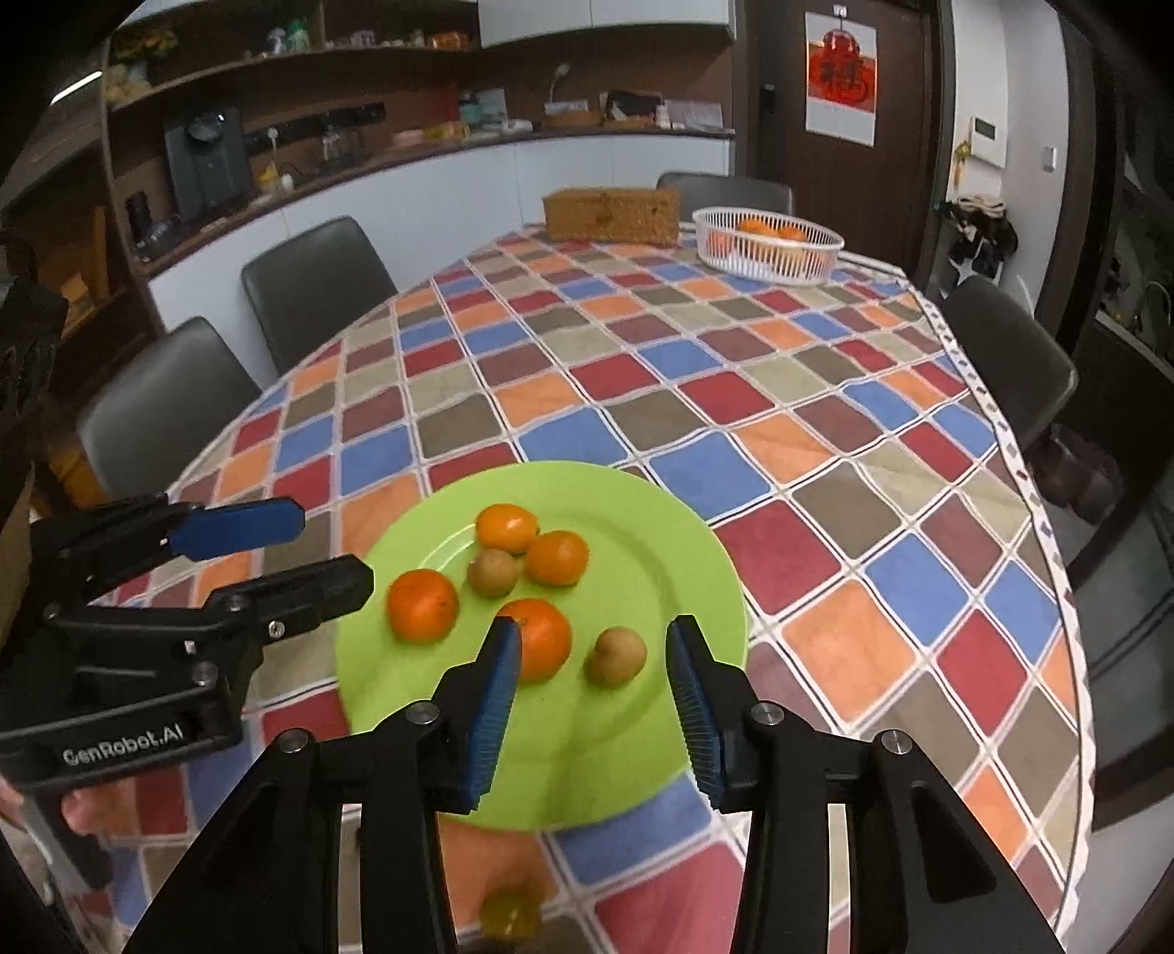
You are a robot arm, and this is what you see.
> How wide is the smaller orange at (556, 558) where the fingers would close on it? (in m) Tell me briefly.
That'd be about 0.034m.
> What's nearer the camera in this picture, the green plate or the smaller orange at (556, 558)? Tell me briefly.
The green plate is closest.
